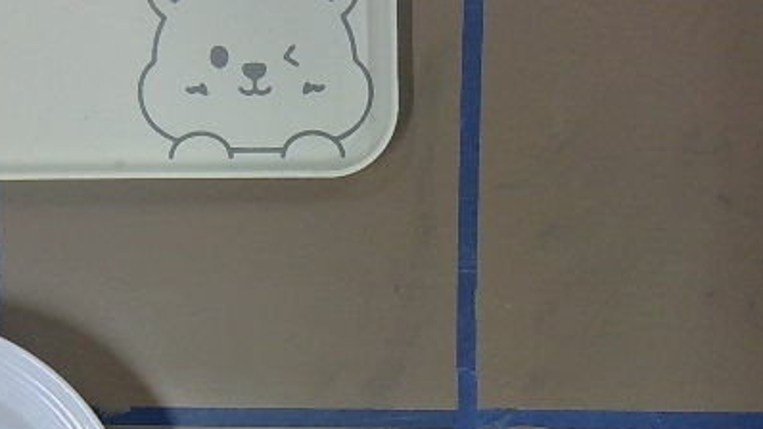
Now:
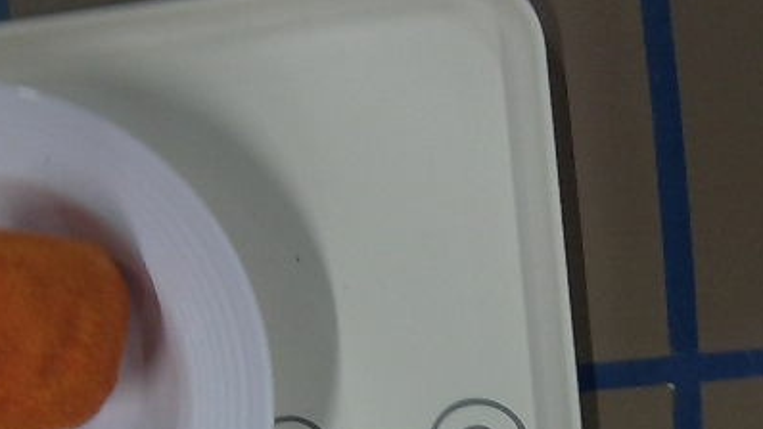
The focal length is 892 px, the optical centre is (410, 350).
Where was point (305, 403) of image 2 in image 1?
out of view
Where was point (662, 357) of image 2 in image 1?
out of view
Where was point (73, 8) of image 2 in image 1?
out of view
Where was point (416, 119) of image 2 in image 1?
out of view
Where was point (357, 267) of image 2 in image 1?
out of view
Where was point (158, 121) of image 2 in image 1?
out of view
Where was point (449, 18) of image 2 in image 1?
out of view
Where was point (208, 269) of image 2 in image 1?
out of view
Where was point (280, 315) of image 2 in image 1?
out of view
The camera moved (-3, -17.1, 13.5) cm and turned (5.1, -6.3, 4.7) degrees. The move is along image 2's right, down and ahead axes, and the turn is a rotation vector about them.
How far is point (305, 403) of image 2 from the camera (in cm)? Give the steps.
Match in image 1: out of view, so can't triangulate
Estimated depth ≈ 32.2 cm
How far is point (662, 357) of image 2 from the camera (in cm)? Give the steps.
Match in image 1: out of view, so can't triangulate
Estimated depth ≈ 31.0 cm
